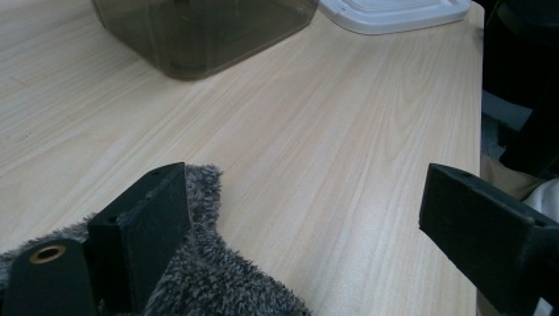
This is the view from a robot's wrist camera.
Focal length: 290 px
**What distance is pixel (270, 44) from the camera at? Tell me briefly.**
Depth: 11.1 inches.

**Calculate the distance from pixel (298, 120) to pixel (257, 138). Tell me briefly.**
Just about 1.5 inches.

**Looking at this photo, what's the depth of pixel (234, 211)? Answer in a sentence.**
Its depth is about 6.6 inches.

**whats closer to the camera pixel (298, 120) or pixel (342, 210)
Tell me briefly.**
Closer: pixel (342, 210)

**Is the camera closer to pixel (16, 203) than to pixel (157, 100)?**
yes

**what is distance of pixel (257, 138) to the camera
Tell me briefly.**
Looks like 8.1 inches.

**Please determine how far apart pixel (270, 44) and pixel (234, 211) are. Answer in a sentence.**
It's about 7.2 inches.

